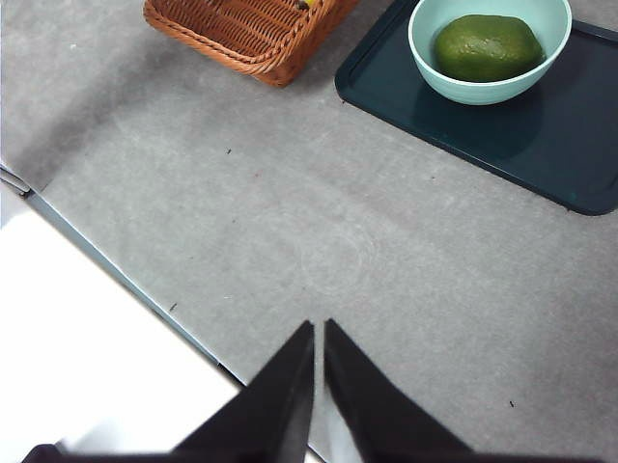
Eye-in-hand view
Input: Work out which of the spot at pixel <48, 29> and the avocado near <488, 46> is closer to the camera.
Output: the avocado near <488, 46>
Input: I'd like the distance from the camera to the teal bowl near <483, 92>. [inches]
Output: 13.0 in
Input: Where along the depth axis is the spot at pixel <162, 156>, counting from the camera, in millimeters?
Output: 449 mm
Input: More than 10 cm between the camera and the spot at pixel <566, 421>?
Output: yep
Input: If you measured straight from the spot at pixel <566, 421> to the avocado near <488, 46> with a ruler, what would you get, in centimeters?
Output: 27.4 cm
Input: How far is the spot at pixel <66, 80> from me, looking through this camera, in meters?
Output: 0.532 m
